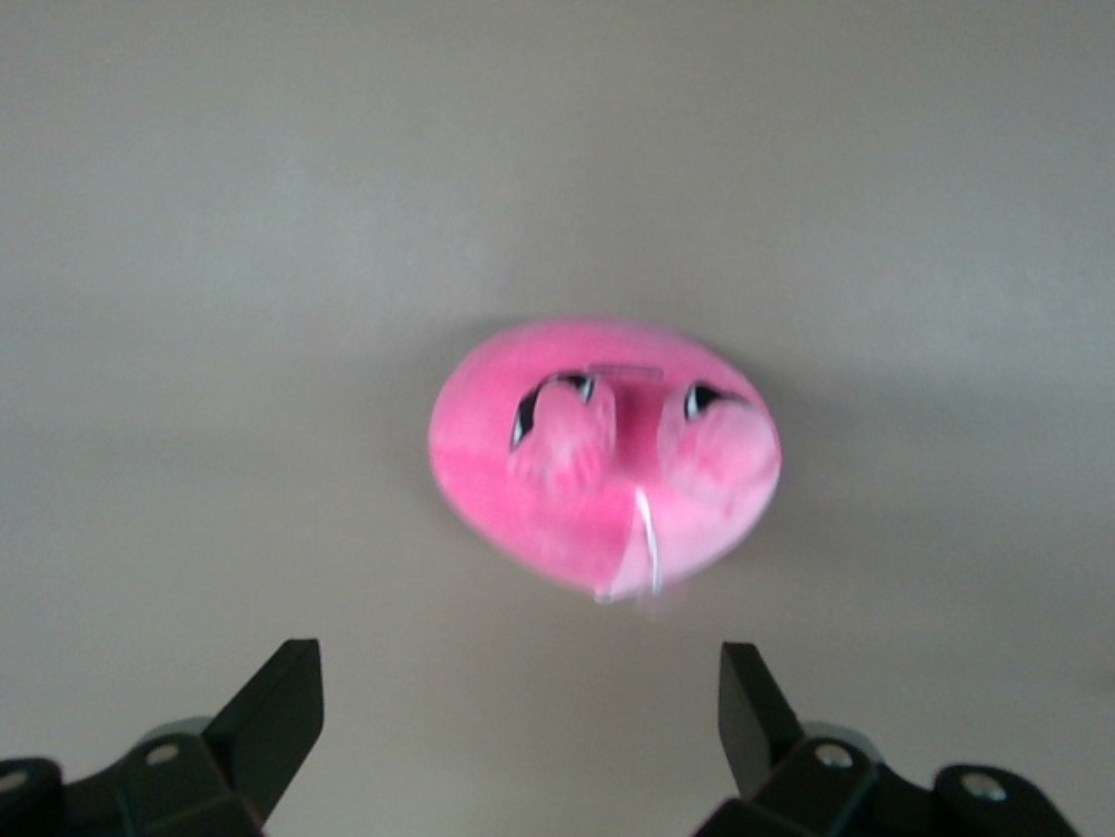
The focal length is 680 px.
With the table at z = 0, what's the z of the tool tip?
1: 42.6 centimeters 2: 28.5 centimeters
2
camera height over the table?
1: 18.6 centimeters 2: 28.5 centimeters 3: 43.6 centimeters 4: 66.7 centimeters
3
